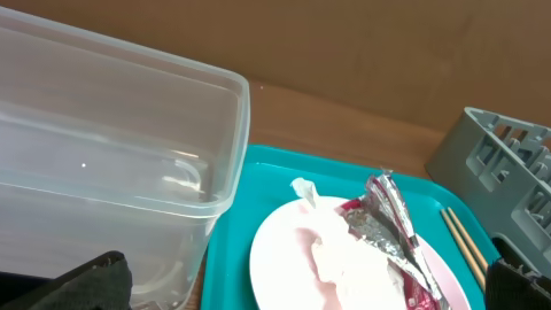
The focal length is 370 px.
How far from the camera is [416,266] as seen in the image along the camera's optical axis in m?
0.28

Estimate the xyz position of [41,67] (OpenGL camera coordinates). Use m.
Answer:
(-0.195, 0.074, -0.328)

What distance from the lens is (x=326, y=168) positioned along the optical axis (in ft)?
1.40

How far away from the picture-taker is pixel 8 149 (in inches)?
13.02

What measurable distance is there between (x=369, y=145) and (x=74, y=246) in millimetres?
402

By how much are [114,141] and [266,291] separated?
0.679 feet

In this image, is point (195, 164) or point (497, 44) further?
point (497, 44)

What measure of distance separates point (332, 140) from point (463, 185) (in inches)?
7.04

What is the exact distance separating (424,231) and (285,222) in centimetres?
17.2

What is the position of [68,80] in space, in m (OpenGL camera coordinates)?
(-0.177, 0.064, -0.335)

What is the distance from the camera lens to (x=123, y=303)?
98 mm

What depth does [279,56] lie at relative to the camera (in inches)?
23.17

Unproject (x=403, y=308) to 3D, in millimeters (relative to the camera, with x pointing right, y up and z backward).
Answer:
(100, -119, -286)

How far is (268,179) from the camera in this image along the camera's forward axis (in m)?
0.40

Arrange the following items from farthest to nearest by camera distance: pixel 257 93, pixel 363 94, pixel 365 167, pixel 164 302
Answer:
pixel 363 94
pixel 257 93
pixel 365 167
pixel 164 302

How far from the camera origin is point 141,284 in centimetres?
24.1

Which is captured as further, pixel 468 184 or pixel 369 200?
pixel 468 184

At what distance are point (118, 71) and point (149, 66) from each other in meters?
0.03

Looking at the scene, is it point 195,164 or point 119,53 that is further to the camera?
point 195,164

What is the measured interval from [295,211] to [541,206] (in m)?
0.25

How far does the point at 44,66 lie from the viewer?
32.7cm

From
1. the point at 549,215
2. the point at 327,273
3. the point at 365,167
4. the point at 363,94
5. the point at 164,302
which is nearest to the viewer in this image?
the point at 164,302

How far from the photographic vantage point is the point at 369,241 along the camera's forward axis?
0.30 meters
